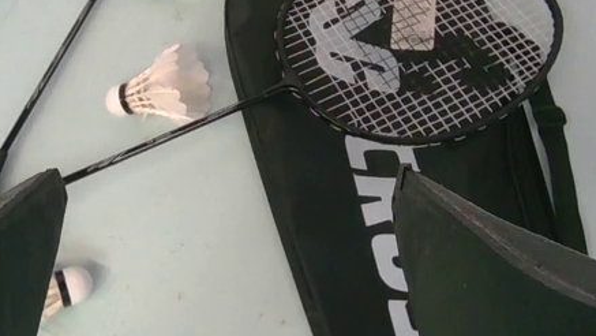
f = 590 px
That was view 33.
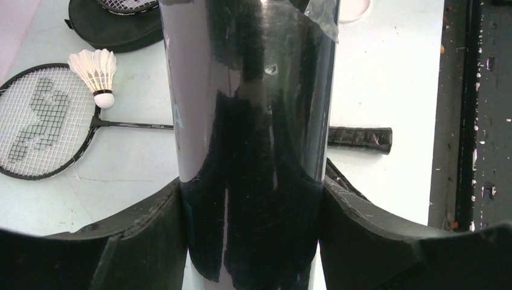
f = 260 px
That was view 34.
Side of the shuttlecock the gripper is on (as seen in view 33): right
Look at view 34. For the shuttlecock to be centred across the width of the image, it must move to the right.
